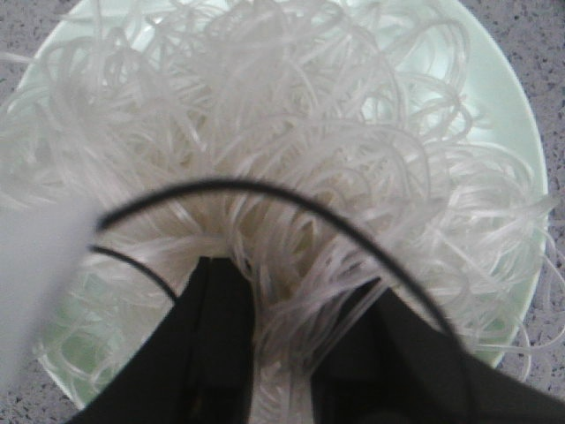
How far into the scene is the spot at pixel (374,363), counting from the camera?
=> 82 mm
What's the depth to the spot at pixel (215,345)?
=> 81 mm
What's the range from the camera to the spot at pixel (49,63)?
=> 148 mm
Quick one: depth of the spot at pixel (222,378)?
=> 74 mm
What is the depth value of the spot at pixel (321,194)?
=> 119 mm
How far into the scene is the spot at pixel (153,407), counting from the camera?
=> 65 mm
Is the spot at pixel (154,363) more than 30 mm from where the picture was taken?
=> yes
